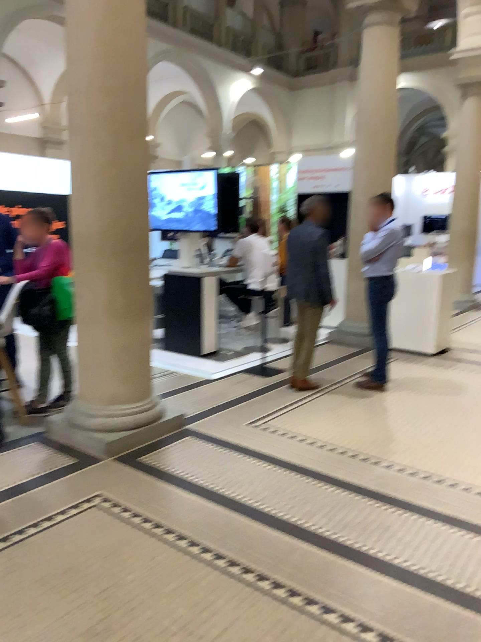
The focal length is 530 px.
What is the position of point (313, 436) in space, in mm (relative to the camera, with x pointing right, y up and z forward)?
(526, -860, 3924)

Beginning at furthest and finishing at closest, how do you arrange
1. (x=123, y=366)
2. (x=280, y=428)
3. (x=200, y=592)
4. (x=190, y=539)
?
(x=280, y=428), (x=123, y=366), (x=190, y=539), (x=200, y=592)

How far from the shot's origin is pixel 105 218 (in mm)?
3451

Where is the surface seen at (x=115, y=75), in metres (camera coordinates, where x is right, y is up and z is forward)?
(-0.79, 1.53, 3.35)

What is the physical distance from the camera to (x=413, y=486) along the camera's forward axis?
125 inches

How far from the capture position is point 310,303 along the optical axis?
4766 millimetres

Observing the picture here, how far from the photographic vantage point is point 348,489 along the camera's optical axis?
123 inches

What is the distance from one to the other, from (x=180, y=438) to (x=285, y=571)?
5.28 ft

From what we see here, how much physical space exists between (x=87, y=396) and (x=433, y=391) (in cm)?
311

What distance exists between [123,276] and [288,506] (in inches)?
71.3

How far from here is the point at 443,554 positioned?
2.54 meters

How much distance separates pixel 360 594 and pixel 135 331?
2215 mm

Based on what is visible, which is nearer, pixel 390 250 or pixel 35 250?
pixel 35 250

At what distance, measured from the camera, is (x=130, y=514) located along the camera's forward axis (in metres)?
2.80

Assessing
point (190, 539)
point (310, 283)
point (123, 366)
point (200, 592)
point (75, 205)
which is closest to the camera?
point (200, 592)

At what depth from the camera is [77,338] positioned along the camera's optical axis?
3.73m

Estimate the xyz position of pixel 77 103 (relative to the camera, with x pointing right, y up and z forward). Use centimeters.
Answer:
(-102, 135, 333)

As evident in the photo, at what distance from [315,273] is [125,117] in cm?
211

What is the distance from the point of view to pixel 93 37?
10.8 ft

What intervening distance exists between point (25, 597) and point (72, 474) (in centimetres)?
108

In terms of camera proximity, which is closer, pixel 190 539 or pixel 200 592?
pixel 200 592

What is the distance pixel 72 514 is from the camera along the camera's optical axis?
2791 millimetres

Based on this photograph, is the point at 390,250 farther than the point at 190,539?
Yes
